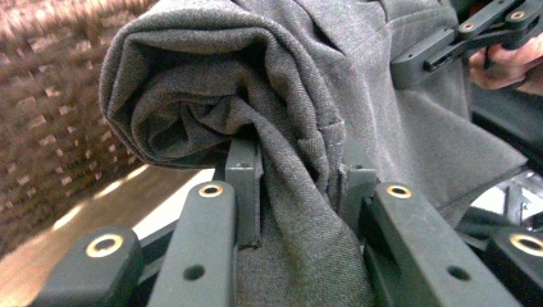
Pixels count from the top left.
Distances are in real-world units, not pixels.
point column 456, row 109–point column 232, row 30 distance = 0.194 m
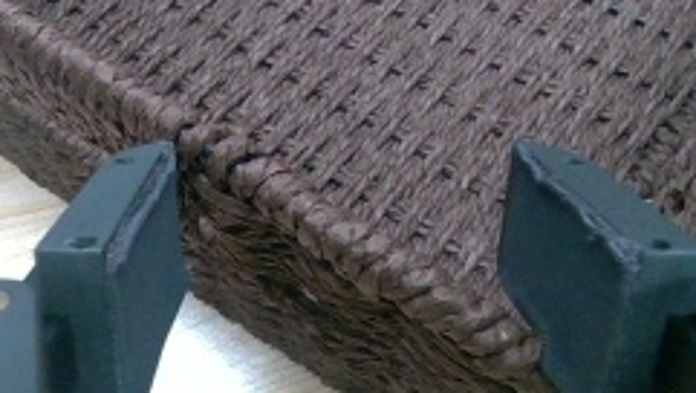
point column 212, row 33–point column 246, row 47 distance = 0.015 m
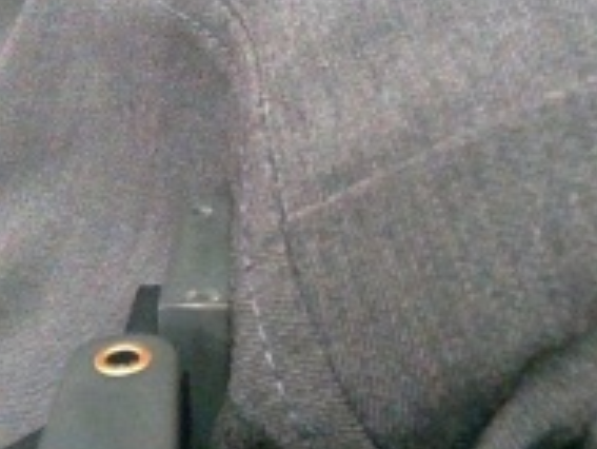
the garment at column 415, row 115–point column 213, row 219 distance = 0.035 m
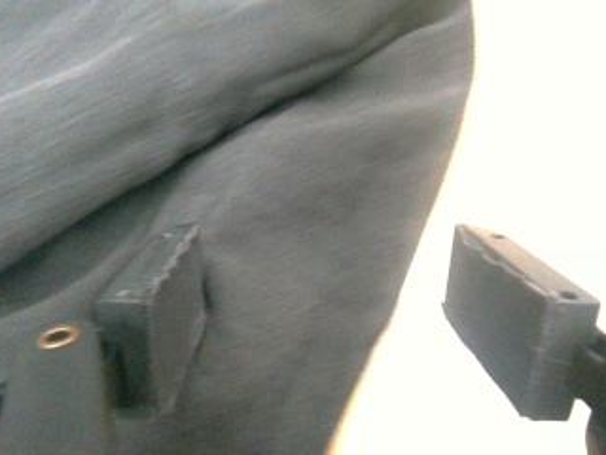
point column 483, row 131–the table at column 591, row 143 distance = 0.038 m
